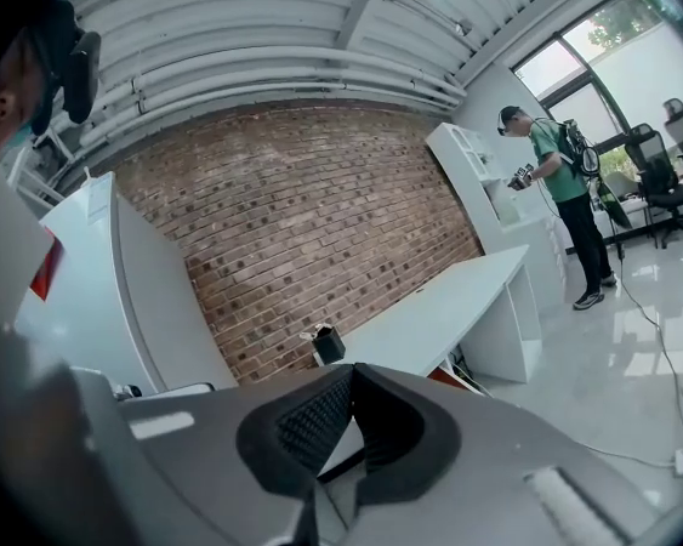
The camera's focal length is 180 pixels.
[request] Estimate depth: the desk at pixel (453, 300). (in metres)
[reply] ~0.709 metres.
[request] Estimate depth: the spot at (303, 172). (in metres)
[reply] ~1.072 metres.
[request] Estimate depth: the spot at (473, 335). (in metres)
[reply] ~0.937 metres.
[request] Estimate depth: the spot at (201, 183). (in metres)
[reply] ~0.864 metres.
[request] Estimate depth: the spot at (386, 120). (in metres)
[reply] ~1.443 metres.
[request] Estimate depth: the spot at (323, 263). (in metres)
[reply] ~1.011 metres.
